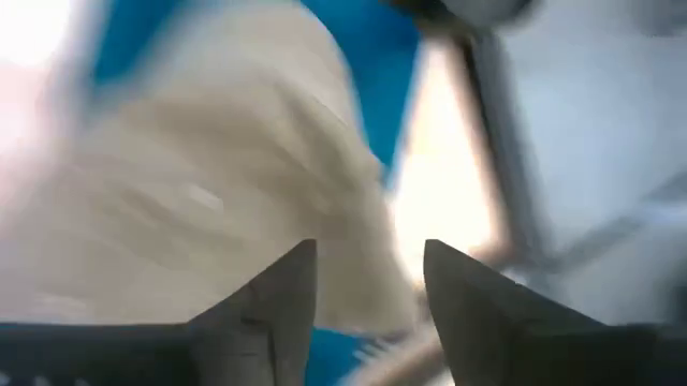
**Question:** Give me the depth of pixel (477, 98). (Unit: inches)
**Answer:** It's 12.5in away.

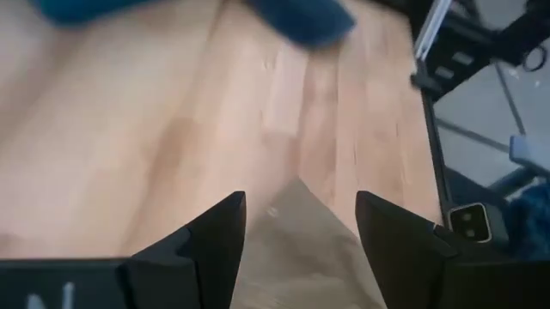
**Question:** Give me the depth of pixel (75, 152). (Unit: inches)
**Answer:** It's 9.6in away.

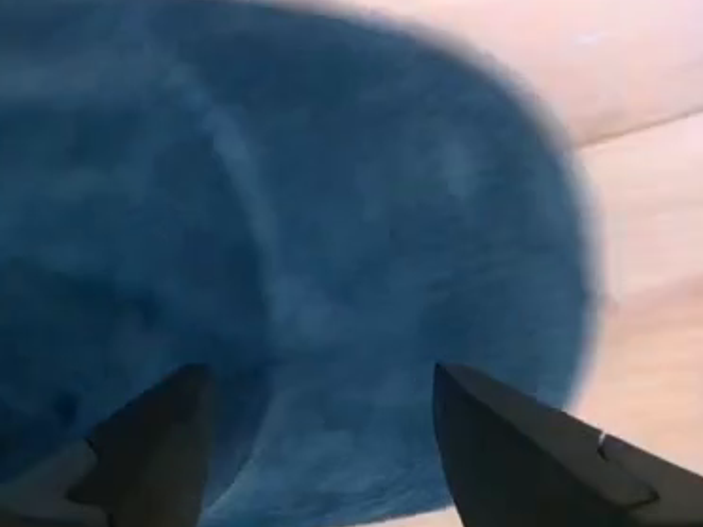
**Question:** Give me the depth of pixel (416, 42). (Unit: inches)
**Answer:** It's 6.8in away.

